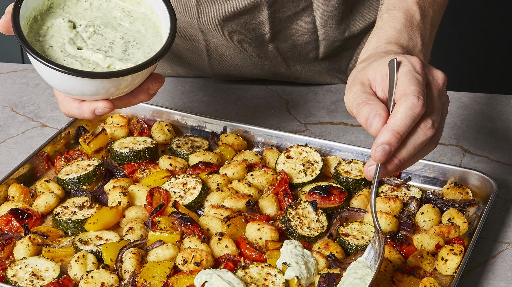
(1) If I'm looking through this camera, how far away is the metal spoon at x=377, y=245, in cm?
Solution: The camera is 75.7 centimeters from the metal spoon at x=377, y=245.
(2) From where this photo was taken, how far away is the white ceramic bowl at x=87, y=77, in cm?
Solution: Around 68.7 centimeters.
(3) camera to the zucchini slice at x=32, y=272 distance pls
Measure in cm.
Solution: About 77.6 centimeters.
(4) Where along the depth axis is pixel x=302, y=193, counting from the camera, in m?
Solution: It's 0.866 meters away.
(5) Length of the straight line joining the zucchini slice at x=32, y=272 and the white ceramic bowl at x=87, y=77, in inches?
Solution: Close to 7.3 inches.
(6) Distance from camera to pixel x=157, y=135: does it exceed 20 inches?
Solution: Yes.
